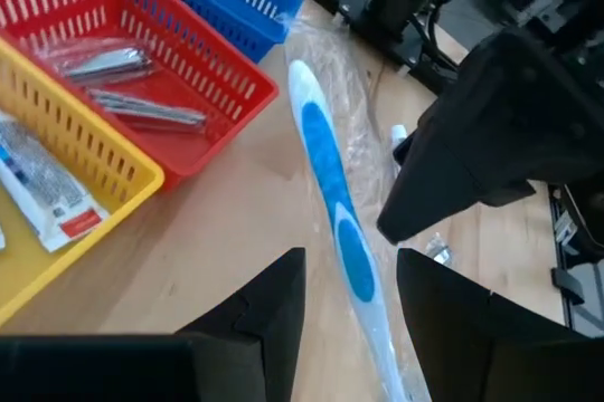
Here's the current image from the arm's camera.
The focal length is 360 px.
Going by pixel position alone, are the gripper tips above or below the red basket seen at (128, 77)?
Below.

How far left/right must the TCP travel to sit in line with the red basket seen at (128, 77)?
Left: 0.16 m.

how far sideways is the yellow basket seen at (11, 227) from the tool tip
Left: 0.18 m.

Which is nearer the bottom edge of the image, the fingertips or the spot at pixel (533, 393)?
The spot at pixel (533, 393).

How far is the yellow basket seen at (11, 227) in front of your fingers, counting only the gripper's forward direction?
Around 0.08 m.

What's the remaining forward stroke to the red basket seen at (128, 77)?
Around 0.19 m.

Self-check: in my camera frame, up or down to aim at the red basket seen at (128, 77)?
Up.

